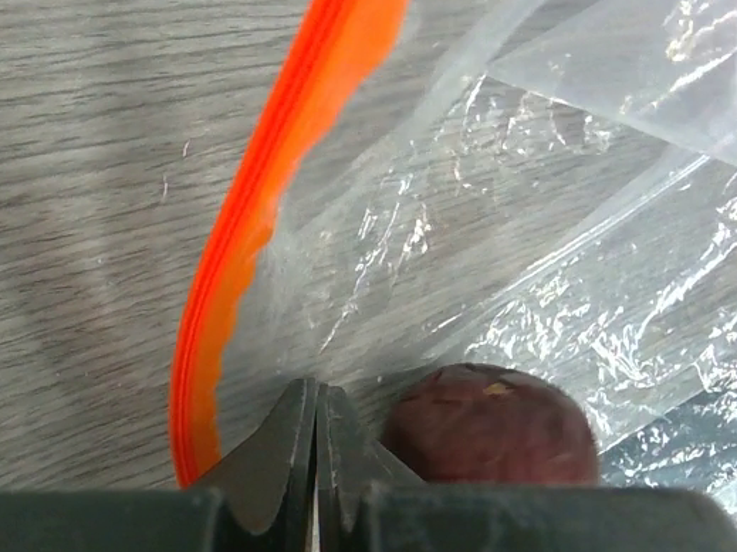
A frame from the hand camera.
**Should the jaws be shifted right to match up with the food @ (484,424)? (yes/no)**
Yes.

